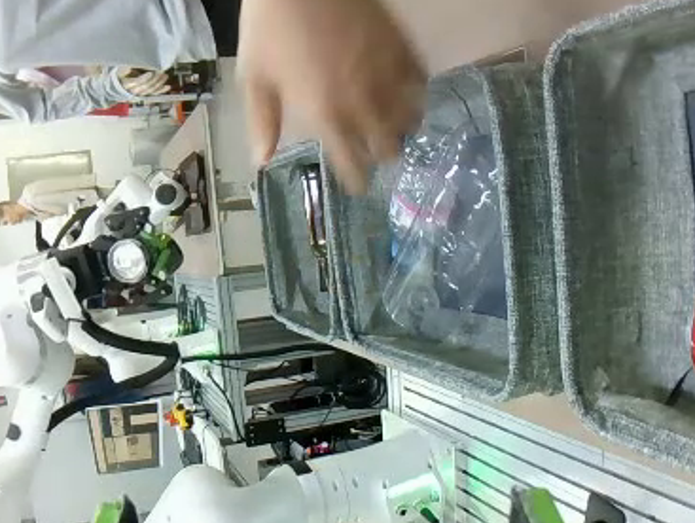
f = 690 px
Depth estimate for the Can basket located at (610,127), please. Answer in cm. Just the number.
38.5
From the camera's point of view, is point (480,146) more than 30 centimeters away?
yes
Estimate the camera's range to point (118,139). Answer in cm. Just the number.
530.1
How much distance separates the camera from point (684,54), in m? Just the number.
0.345
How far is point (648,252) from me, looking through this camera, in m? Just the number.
0.390
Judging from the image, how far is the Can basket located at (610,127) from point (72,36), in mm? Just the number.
894
